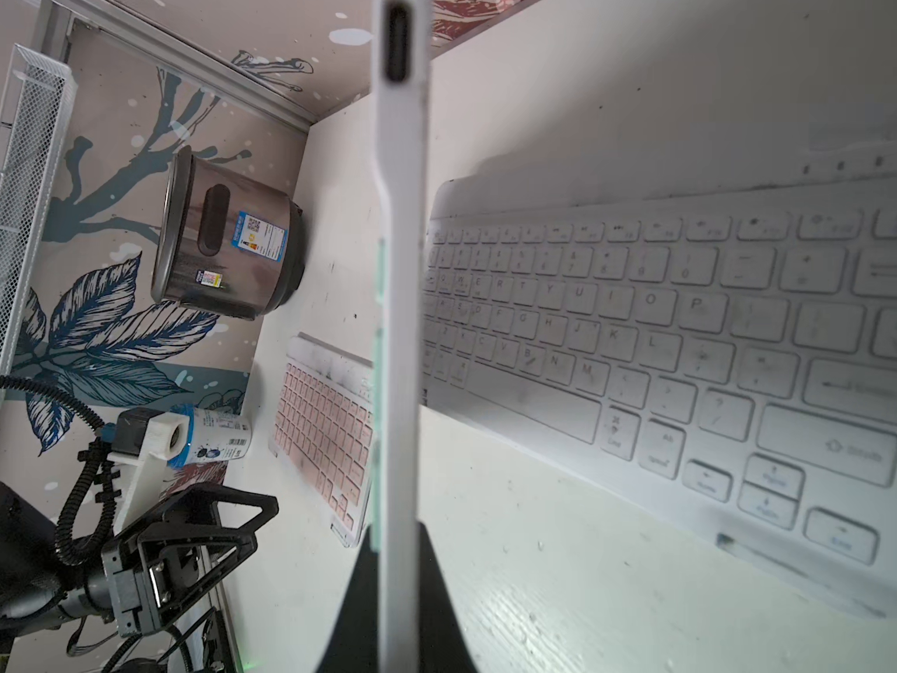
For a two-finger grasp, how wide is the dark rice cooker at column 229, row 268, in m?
About 0.174 m
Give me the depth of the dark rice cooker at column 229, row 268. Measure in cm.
About 51.2 cm
